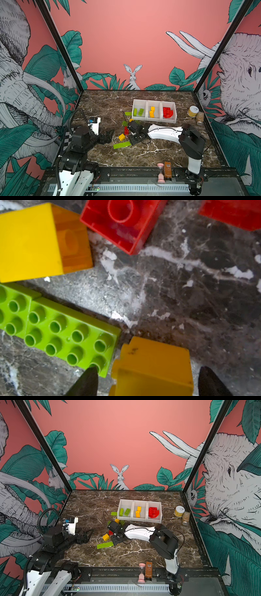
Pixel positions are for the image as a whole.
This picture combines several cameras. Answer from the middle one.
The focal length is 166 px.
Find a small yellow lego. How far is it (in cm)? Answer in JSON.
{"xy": [152, 381], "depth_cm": 7.9}
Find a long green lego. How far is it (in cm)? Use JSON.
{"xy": [32, 317], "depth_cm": 11.1}
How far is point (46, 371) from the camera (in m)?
0.132
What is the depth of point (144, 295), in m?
0.109
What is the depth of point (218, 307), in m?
0.102
